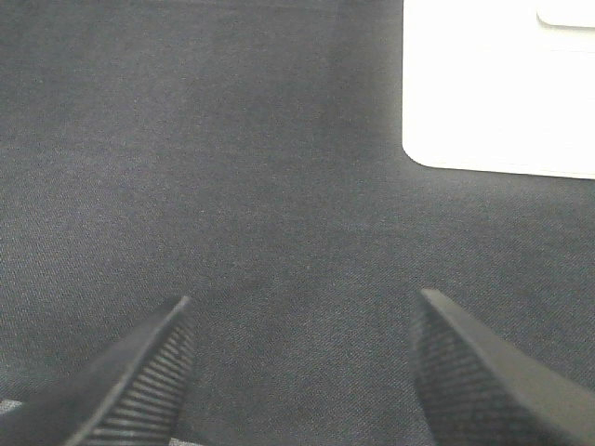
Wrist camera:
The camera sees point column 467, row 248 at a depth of 16.2 inches.
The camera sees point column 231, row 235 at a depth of 16.8 inches.
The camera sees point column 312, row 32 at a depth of 24.9 inches.
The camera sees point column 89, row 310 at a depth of 15.1 inches.
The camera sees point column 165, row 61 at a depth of 23.6 inches.
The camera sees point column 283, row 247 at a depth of 16.4 inches.
